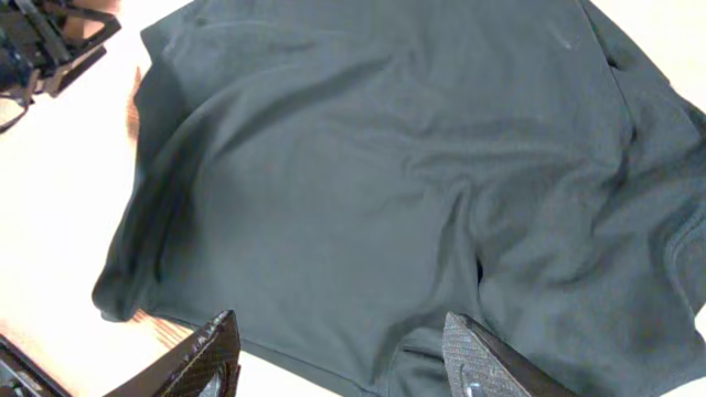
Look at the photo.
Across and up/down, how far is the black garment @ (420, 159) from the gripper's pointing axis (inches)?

Right 2.3 inches and down 1.1 inches.

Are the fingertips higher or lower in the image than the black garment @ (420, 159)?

Lower.

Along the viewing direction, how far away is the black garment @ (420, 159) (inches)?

12.1 inches.

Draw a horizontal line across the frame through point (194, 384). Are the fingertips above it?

Yes.

